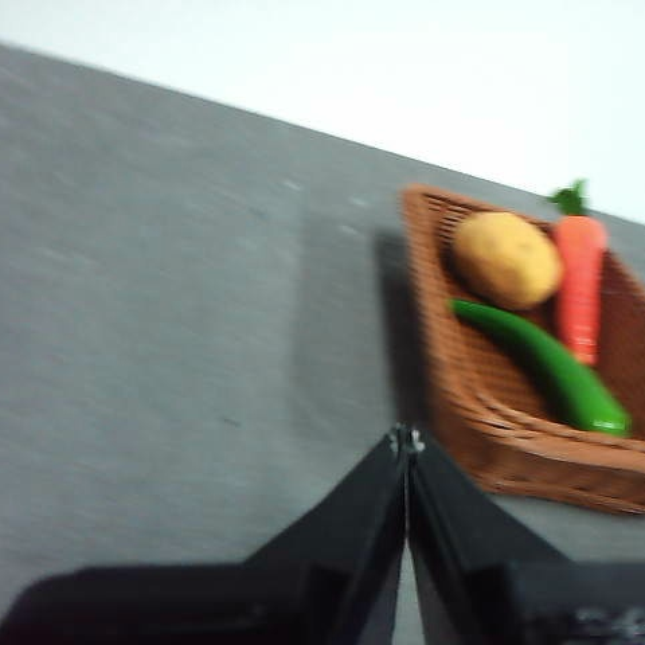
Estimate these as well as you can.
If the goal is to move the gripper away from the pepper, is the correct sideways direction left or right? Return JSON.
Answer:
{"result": "left"}
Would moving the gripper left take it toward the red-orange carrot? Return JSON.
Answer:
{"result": false}
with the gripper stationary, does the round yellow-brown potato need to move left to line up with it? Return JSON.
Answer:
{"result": true}
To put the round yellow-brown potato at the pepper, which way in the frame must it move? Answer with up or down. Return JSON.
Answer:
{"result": "down"}
